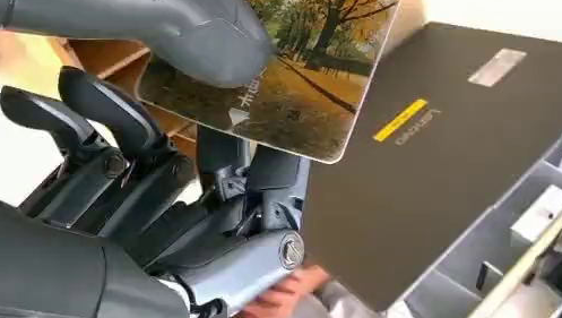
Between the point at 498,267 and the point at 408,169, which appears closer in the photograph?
the point at 408,169

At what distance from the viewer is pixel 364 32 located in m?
0.124

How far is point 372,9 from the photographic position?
0.409 feet

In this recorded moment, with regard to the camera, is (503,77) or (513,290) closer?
(503,77)

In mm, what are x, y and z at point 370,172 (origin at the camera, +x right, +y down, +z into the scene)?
(86, 13, 482)

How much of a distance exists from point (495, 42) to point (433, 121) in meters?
0.143

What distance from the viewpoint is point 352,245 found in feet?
1.399

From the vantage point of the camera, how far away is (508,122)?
462 mm

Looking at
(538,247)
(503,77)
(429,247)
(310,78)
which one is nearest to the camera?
(310,78)

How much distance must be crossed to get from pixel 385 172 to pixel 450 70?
0.163m

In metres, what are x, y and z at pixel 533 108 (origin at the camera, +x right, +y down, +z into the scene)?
(0.234, -0.048, 0.462)

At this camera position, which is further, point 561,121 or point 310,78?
point 561,121

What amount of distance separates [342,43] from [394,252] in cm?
31.0

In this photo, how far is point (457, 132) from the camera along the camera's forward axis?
47.8 centimetres

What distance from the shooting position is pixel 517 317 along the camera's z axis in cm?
276.7

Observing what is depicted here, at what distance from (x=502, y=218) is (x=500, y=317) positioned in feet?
1.800

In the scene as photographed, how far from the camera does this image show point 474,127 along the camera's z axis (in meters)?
0.474

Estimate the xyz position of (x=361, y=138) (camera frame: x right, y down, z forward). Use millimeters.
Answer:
(85, -22, 524)

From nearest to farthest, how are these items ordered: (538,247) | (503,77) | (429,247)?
(429,247) → (503,77) → (538,247)

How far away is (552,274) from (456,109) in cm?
274.0

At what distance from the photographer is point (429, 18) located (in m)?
0.648

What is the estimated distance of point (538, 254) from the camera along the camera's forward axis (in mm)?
2626

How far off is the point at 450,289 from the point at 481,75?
238.8cm
